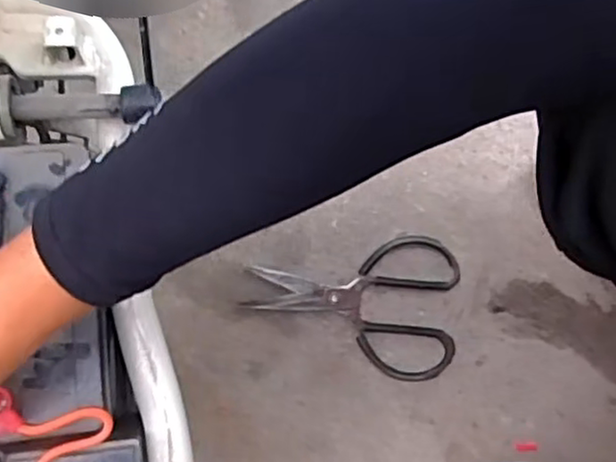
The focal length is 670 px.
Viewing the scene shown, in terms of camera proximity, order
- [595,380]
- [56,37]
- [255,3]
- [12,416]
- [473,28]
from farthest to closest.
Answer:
[255,3]
[595,380]
[56,37]
[12,416]
[473,28]

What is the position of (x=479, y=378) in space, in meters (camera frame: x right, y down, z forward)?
(0.170, 0.147, 0.658)

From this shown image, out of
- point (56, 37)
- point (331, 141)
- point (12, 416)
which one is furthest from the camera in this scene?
point (56, 37)

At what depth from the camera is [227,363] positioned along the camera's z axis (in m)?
0.677

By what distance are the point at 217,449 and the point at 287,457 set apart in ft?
0.227

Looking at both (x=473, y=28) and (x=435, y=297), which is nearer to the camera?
(x=473, y=28)

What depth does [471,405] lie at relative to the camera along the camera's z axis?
658 millimetres

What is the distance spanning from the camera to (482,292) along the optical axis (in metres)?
0.674

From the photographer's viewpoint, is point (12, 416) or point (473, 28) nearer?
point (473, 28)

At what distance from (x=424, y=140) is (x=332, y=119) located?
0.148ft

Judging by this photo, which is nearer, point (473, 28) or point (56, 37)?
point (473, 28)

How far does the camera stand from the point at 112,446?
40.8 cm

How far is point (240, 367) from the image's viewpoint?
26.63 inches

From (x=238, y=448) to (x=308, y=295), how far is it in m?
0.166

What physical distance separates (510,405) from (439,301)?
123 millimetres

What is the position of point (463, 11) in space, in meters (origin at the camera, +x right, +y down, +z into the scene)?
(0.059, -0.084, 0.253)

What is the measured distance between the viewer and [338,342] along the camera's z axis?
0.671m

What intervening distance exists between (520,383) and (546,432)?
5.3cm

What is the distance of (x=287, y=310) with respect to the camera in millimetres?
679

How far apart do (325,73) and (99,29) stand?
26.7 cm

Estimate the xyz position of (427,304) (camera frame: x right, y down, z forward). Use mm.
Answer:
(121, 74, 674)

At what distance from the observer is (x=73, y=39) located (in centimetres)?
43.5

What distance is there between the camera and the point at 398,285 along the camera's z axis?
2.218 feet
